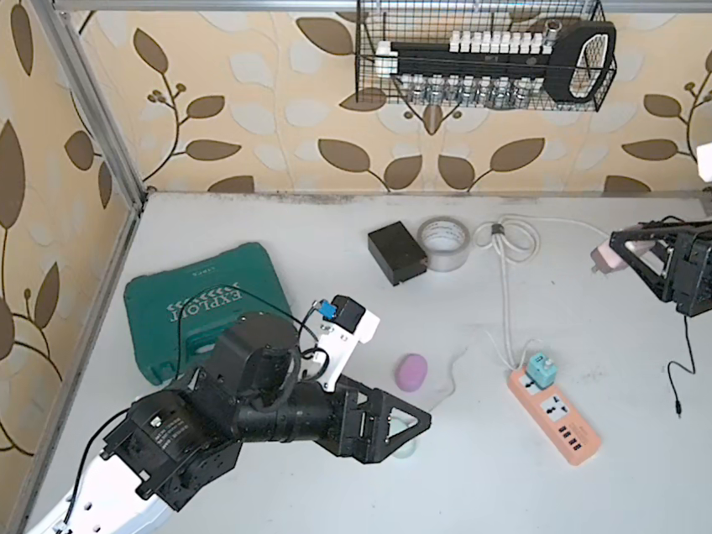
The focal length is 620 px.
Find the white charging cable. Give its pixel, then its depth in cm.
(484, 349), 99.8 cm
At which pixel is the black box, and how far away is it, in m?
(402, 258), 1.079 m
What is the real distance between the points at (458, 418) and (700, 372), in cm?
36.1
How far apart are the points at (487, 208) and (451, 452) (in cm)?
51.2
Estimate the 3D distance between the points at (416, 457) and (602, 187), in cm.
68.5
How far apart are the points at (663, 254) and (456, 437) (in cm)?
45.7
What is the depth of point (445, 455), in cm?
89.7
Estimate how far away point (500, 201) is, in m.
1.22
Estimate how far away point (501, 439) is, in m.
0.91
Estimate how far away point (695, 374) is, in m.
0.73
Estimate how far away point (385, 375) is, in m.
0.97
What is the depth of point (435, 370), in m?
0.98
